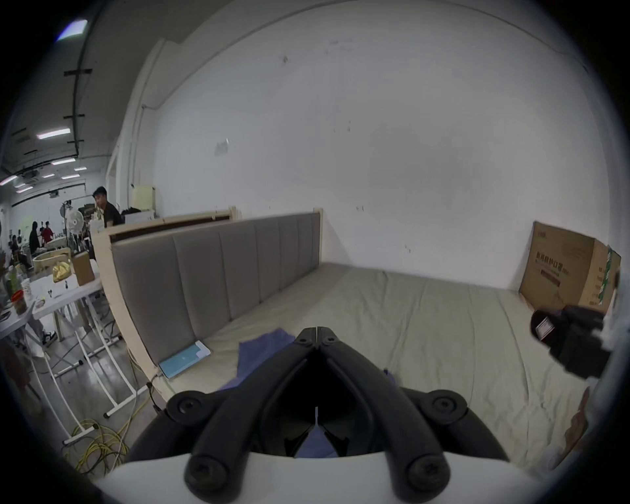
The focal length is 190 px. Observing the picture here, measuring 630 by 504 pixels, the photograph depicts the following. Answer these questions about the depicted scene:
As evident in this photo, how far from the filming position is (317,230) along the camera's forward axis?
3.858 ft

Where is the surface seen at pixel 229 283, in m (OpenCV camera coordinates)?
(-0.291, 0.102, 0.584)

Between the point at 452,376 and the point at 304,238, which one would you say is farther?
the point at 304,238

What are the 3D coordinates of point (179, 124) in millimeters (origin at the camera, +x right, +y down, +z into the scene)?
(-2015, -1915, 1844)

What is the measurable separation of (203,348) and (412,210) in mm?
1208

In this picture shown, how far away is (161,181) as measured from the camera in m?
2.316

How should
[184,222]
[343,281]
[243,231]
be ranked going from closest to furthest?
[243,231] → [343,281] → [184,222]

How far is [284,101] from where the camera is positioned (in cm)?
117.1

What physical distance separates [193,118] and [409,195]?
8.795ft

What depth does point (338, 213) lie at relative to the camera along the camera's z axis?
122.0cm

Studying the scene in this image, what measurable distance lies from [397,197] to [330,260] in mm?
622

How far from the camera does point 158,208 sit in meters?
2.520

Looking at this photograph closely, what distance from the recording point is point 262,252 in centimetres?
72.8

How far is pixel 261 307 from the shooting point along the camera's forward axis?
70.9cm

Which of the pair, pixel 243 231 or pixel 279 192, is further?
pixel 279 192

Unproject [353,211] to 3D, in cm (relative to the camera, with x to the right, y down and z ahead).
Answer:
(24.6, -27.1, 117.6)

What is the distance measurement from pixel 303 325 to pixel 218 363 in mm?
306

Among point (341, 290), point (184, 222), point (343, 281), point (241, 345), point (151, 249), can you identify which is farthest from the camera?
point (184, 222)

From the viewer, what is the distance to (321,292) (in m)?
0.856

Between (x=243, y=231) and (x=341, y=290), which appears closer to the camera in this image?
(x=243, y=231)

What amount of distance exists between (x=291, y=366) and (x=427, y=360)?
1.818ft

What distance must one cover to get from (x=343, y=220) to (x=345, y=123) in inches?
26.42

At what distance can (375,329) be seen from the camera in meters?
0.589
